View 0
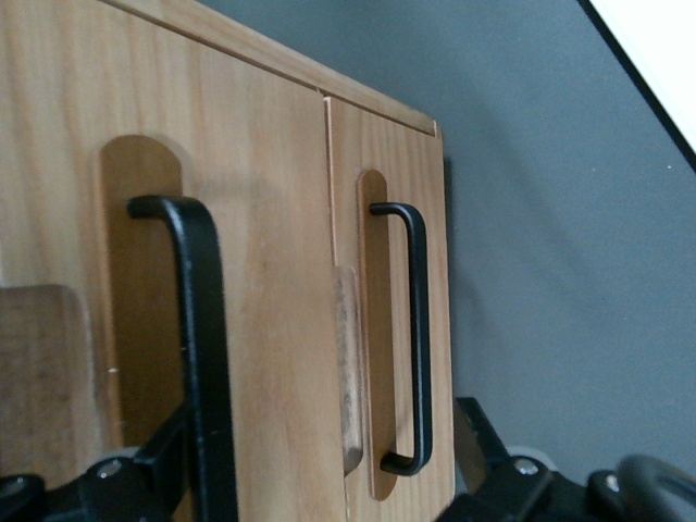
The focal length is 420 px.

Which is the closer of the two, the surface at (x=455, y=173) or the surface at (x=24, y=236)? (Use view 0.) The surface at (x=24, y=236)
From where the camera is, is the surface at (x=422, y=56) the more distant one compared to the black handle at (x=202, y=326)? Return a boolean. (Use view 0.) True
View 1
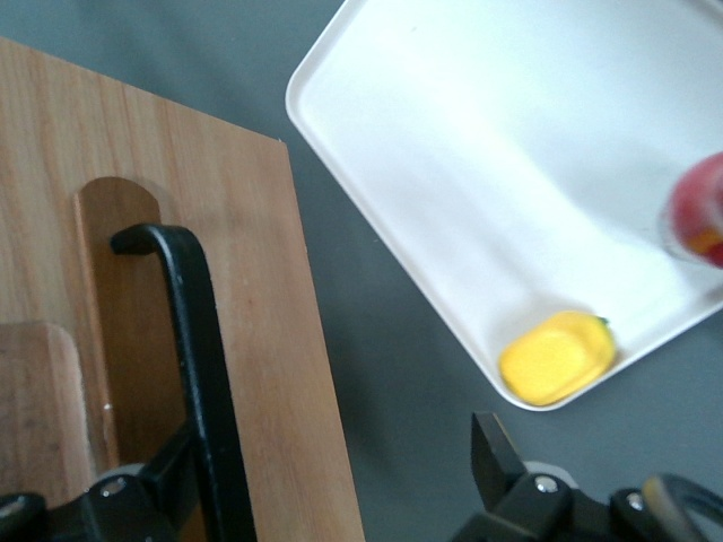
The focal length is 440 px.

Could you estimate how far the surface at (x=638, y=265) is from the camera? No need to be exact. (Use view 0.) 290 mm
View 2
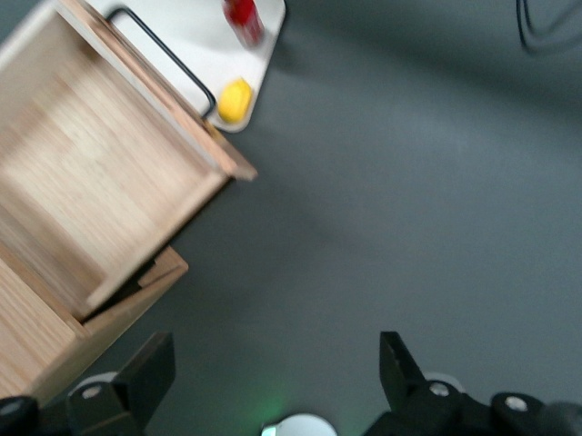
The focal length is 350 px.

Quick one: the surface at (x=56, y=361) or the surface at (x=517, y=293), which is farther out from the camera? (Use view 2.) The surface at (x=517, y=293)
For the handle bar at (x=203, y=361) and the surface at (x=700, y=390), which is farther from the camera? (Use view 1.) The surface at (x=700, y=390)
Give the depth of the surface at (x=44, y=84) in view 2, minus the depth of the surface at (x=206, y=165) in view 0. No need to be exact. 232 mm
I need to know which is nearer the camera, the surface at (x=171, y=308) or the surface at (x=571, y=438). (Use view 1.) The surface at (x=171, y=308)
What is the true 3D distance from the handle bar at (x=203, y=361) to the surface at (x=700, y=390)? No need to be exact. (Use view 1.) 314 mm
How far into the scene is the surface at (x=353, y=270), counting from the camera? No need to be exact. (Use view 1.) 418 mm
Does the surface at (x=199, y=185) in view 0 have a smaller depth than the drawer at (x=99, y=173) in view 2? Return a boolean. True
